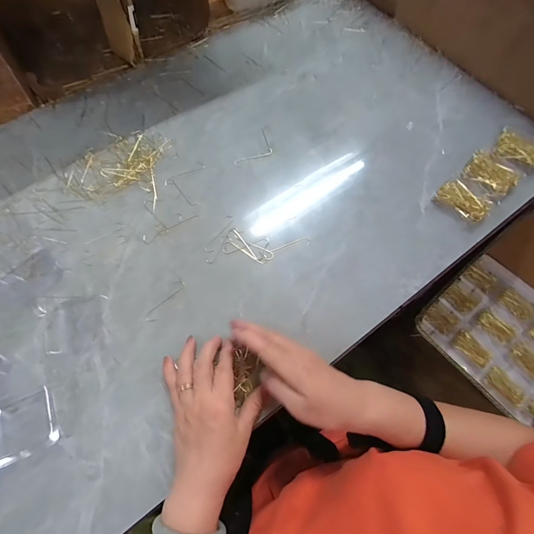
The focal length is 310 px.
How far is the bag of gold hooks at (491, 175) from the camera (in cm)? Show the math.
Endpoints: (470, 159), (512, 189)
Physical size: about 7.9 cm
Size in the image = sqrt((512 - 470)^2 + (189 - 159)^2) = 52 px
Depth = focal length * physical size / size in the image = 310 * 7.9 / 52 = 47.1 cm
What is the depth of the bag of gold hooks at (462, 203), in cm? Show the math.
Endpoints: (440, 187), (485, 217)
Physical size: about 7.9 cm
Size in the image = sqrt((485 - 440)^2 + (217 - 187)^2) = 54 px
Depth = focal length * physical size / size in the image = 310 * 7.9 / 54 = 45.4 cm
